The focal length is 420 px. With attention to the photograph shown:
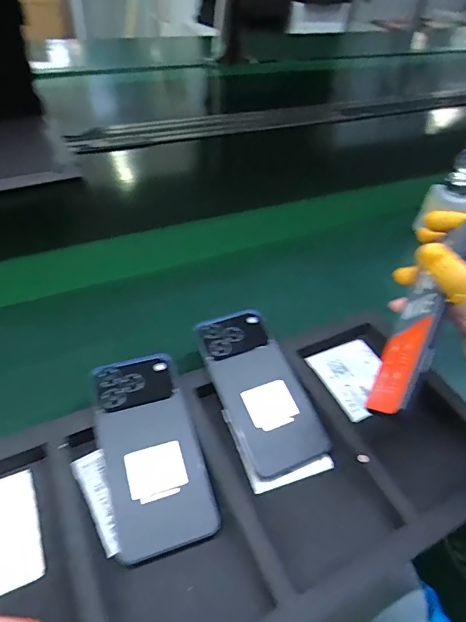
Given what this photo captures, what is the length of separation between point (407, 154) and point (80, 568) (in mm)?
1359

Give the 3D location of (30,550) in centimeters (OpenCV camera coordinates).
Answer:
(-14.8, 17.6, 31.0)

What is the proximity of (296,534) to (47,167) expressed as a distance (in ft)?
2.229

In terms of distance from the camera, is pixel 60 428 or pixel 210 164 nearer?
pixel 60 428

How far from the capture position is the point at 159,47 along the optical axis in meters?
1.944

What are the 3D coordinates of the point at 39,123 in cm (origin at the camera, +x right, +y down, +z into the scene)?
(-35.0, -33.9, 76.1)

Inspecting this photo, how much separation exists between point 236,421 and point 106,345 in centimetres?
17.8

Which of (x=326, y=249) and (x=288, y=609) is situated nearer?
(x=288, y=609)

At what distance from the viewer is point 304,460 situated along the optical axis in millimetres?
370

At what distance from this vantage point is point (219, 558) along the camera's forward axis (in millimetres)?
309

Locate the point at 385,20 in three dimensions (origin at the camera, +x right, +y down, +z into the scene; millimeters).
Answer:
(688, -1306, 1896)

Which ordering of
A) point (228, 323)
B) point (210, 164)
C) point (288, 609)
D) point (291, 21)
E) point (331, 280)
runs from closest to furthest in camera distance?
1. point (288, 609)
2. point (228, 323)
3. point (331, 280)
4. point (210, 164)
5. point (291, 21)

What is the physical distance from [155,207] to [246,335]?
1739 millimetres

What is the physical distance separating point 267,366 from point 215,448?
0.095 meters

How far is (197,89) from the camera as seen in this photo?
2.263 m

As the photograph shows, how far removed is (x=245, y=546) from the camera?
12.22 inches

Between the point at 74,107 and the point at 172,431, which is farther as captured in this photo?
the point at 74,107

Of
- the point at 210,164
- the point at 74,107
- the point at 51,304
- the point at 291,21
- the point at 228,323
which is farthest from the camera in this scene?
the point at 74,107

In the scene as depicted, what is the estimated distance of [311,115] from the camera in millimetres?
1059

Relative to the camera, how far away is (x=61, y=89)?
7.566 ft

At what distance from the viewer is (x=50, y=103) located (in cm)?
237.1

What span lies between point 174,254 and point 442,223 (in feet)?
1.242

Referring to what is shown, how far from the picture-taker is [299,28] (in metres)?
2.078
